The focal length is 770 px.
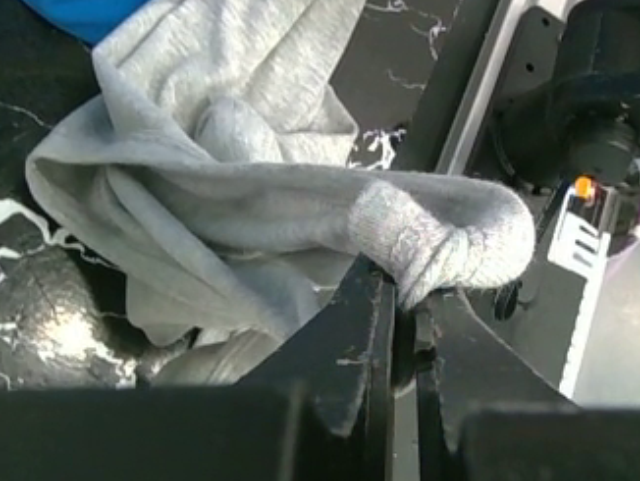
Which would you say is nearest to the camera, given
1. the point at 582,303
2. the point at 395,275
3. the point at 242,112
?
the point at 395,275

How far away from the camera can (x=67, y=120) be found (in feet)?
1.22

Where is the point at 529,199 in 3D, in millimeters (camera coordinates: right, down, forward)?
(132, -26, 473)

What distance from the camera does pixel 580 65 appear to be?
368mm

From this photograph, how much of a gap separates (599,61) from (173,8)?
21.5 centimetres

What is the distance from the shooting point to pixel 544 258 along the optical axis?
48.2 cm

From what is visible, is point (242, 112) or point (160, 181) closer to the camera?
point (160, 181)

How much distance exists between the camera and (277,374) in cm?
8.7

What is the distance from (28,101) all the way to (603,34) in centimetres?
29.2

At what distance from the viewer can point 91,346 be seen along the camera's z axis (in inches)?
15.39

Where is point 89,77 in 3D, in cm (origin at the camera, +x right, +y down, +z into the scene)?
(-11.9, -8.6, 41.0)

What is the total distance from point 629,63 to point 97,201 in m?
0.26

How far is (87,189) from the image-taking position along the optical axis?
0.37 meters

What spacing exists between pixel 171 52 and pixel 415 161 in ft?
0.54

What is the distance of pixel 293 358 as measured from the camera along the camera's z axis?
92 mm

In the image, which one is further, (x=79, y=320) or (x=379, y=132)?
(x=379, y=132)

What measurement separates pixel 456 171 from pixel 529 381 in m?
0.39

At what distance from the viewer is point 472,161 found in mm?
469

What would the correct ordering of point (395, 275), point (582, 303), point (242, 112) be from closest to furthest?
1. point (395, 275)
2. point (242, 112)
3. point (582, 303)

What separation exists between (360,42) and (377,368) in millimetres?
399

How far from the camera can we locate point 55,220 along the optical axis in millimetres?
394

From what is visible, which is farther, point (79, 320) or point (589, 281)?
point (589, 281)

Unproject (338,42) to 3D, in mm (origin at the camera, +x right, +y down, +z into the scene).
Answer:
(10, -111, 421)
